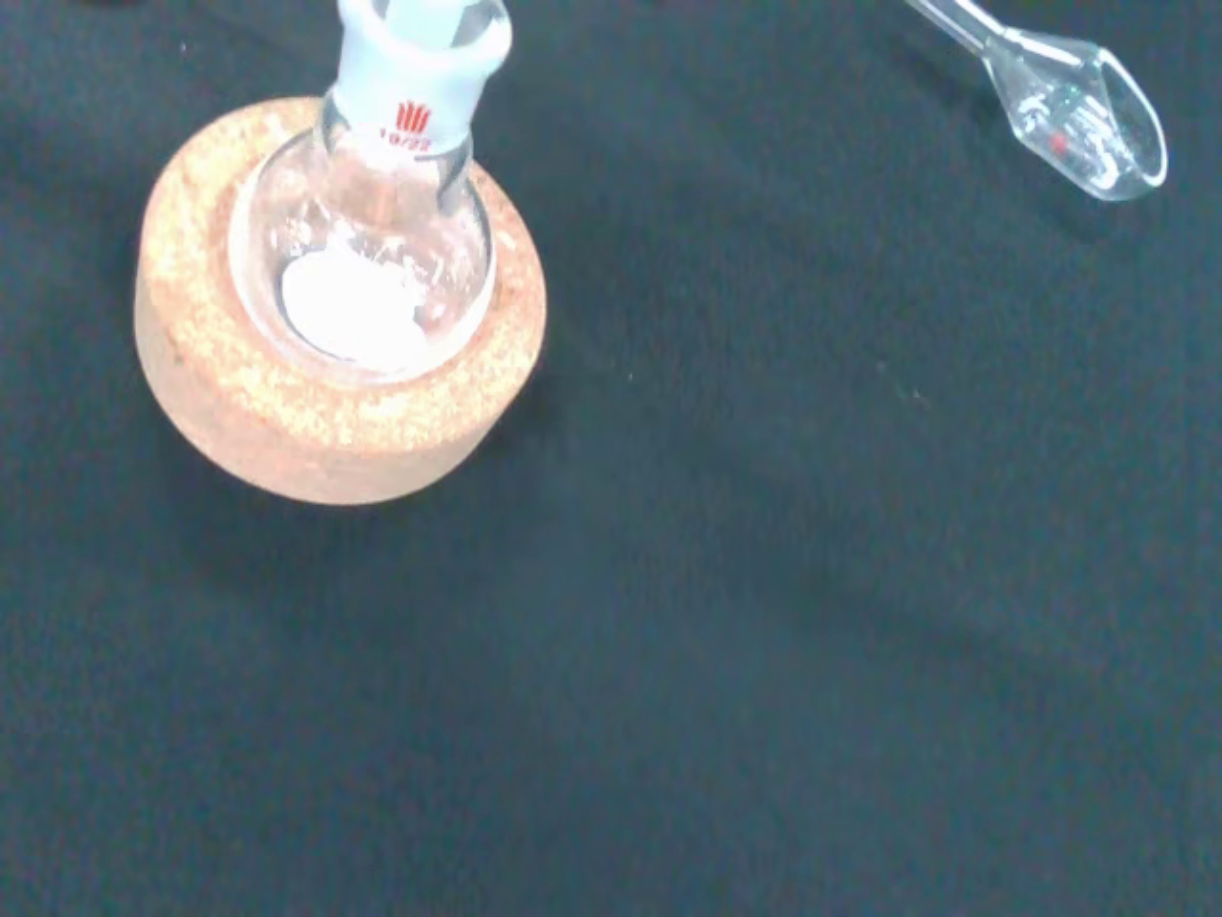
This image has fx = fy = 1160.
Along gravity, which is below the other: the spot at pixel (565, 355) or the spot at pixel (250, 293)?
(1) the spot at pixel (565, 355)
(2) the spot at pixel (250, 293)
1
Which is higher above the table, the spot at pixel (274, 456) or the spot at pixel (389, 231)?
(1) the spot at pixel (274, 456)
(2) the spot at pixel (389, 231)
2
